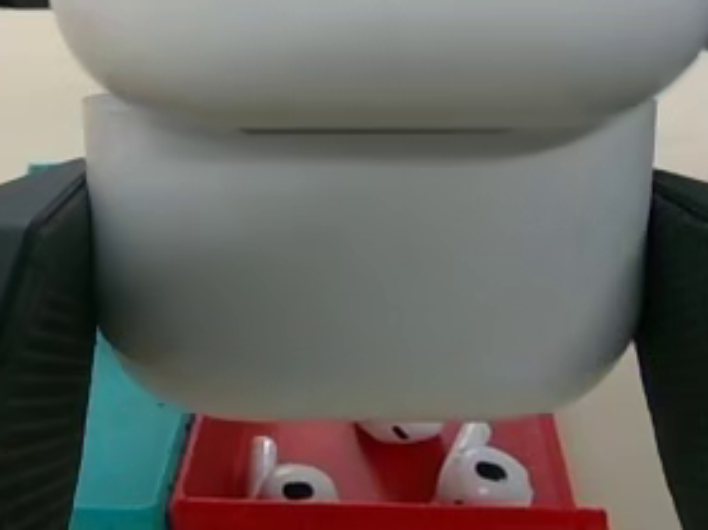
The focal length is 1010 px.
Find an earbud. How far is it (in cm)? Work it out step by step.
Position in the image: (480, 472)
Edge pixels: (444, 461), (520, 465)
Span in the image = sqrt((520 - 444)**2 + (465 - 461)**2) = 76 px
Actual span ~ 1.6 cm
Distance = focal length * actual span / span in the image = 1010 * 1.6 / 76 = 21.3 cm
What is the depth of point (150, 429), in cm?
20.1
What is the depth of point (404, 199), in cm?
8.3
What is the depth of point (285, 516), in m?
0.170
